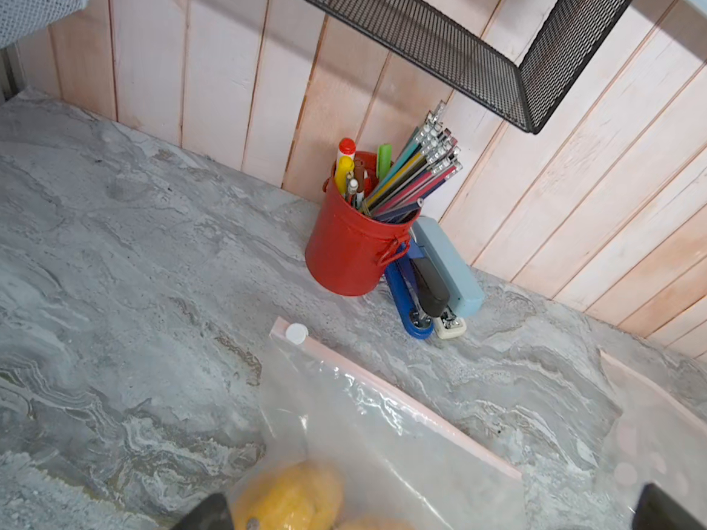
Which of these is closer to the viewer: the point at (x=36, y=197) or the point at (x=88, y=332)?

the point at (x=88, y=332)

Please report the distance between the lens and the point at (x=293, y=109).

~46.1 cm

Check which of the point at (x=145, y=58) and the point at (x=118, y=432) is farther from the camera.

the point at (x=145, y=58)

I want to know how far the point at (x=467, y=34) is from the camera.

~32.0 cm

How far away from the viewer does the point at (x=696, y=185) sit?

~41.4 cm

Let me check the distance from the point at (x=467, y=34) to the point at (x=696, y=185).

~33.6 cm

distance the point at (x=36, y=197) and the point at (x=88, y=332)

~14.0 cm

